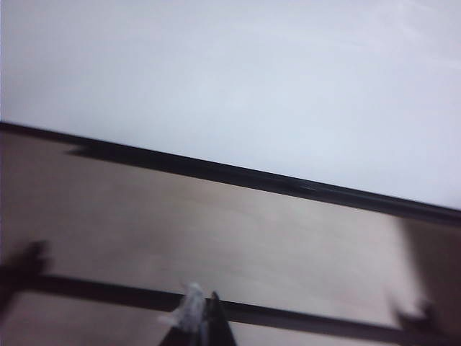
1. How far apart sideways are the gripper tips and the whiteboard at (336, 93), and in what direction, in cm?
12.7 cm right.
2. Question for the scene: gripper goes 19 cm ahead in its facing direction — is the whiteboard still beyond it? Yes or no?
Yes.
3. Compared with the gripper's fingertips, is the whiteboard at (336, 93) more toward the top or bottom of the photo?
Top.
